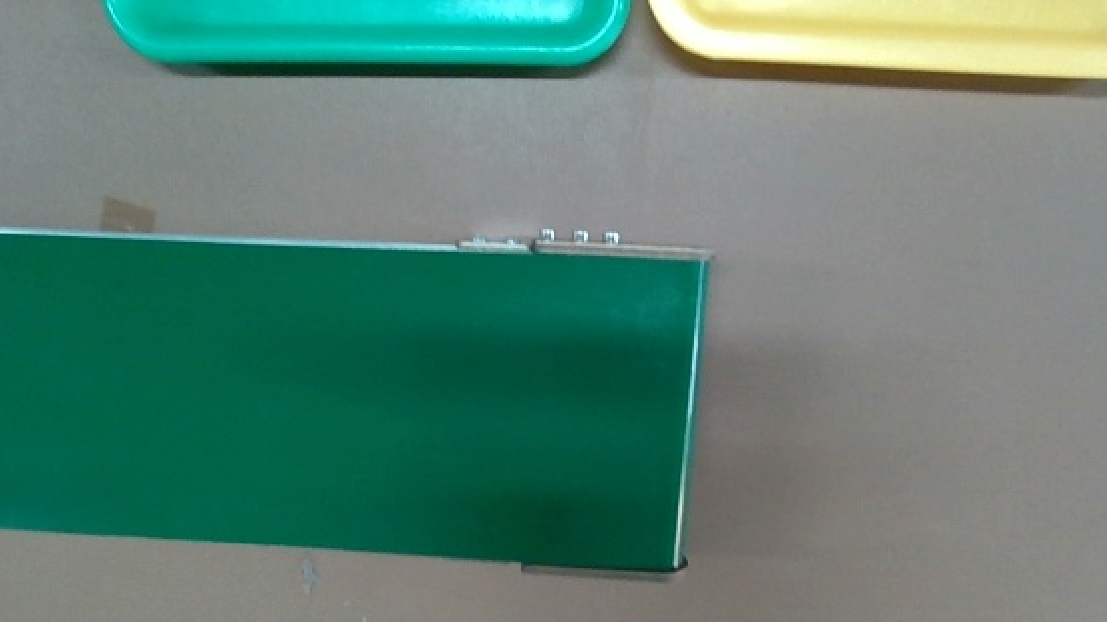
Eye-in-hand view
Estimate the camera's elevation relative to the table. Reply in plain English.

The lens's height over the table is 41.3 cm.

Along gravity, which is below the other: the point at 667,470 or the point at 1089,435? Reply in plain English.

Of the point at 667,470 and the point at 1089,435, the point at 1089,435 is lower.

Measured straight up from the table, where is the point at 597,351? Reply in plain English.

Relative to the table, the height of the point at 597,351 is 6.8 cm.

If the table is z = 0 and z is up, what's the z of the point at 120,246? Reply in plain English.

Relative to the table, the height of the point at 120,246 is 7.1 cm.

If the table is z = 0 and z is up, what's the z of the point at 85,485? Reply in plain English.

Measured up from the table, the point at 85,485 is at 7.1 cm.

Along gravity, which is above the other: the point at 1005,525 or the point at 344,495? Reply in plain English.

The one that's higher is the point at 344,495.

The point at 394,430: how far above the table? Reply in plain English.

Relative to the table, the height of the point at 394,430 is 7.0 cm.

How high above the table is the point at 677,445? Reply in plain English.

Measured up from the table, the point at 677,445 is at 6.4 cm.

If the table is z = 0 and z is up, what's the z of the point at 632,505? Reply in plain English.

Measured up from the table, the point at 632,505 is at 6.6 cm.

